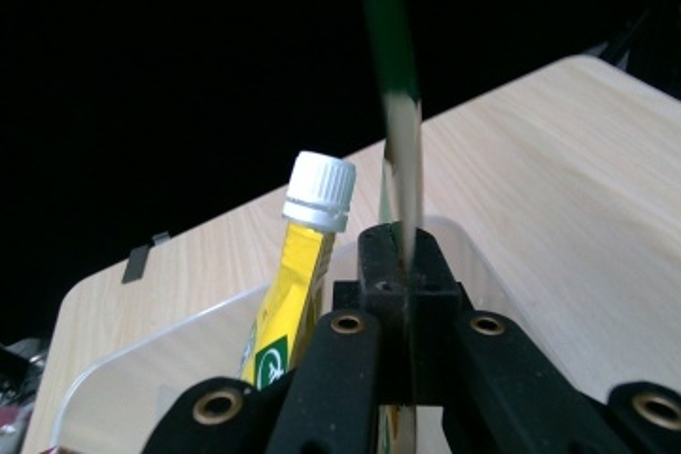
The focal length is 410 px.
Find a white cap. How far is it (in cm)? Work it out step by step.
Location: (322, 174)
Endpoints: (290, 185), (349, 199)
Size in pixels = sqrt((349 - 290)^2 + (199 - 185)^2) = 61 px
Actual size: about 1.6 cm
Distance = focal length * actual size / size in pixels = 410 * 1.6 / 61 = 10.8 cm
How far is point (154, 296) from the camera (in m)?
0.39
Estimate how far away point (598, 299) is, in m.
0.26
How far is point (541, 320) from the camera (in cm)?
26.2
